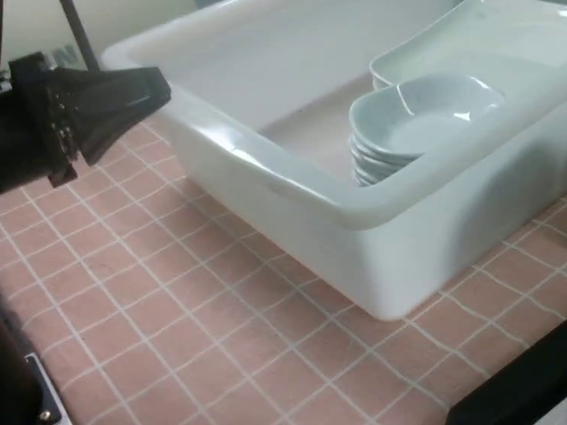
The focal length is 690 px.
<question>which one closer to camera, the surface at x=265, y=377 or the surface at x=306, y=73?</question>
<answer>the surface at x=265, y=377</answer>
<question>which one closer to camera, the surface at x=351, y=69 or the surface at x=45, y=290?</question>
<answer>the surface at x=45, y=290</answer>
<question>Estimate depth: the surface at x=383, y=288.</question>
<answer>around 0.502 m</answer>
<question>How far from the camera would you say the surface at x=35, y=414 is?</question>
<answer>around 0.522 m</answer>
